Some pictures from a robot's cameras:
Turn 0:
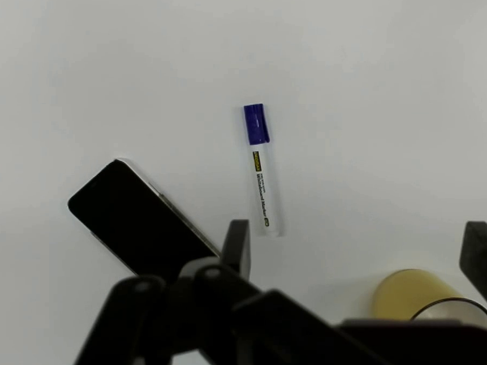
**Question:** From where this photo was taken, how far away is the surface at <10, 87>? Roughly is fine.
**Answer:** 378 mm

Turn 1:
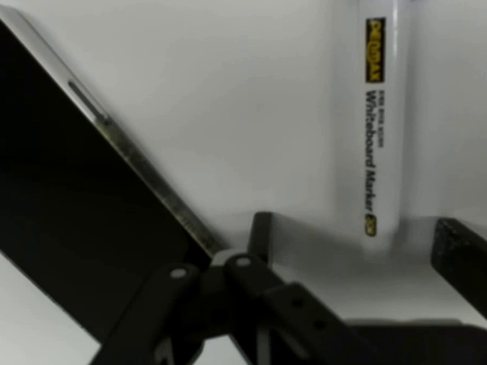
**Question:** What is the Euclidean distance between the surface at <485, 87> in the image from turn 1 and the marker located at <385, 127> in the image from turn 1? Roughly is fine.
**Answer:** 41 mm

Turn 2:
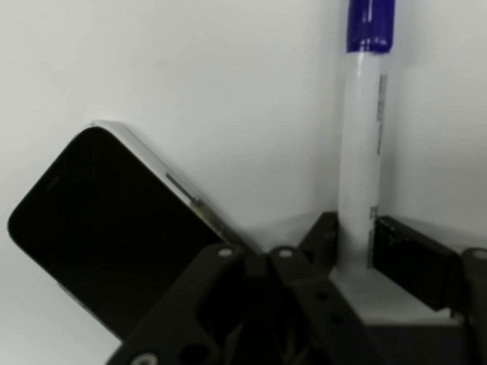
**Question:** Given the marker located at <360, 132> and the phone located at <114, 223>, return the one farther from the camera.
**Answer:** the phone

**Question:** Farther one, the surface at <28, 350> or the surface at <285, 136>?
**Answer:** the surface at <28, 350>

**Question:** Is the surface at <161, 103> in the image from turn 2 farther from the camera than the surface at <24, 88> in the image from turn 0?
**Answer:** no

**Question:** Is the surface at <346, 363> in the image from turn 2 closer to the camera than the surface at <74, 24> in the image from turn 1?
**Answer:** yes

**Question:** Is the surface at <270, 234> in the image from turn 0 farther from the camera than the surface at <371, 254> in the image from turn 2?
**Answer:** yes

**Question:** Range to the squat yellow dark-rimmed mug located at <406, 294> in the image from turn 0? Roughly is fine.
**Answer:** 363 mm

